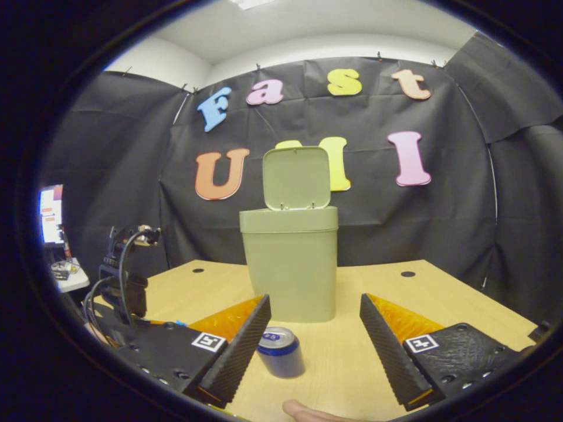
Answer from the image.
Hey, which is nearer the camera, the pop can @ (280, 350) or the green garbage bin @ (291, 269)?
the pop can

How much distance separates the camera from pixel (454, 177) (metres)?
0.561 m

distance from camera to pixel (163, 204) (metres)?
0.997 m

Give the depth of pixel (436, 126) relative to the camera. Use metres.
0.577 m

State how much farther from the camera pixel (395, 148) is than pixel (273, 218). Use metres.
0.346 m

